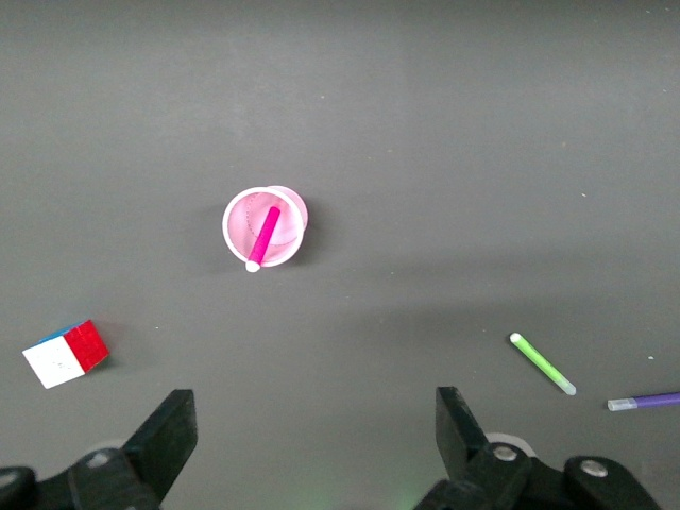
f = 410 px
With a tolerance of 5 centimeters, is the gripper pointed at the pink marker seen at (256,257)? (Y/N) N
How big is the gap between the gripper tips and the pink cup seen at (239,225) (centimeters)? 38.1 centimeters
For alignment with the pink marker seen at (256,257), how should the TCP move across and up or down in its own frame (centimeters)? left 8.3 centimeters; up 4.0 centimeters
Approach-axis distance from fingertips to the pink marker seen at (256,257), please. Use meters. 0.284 meters
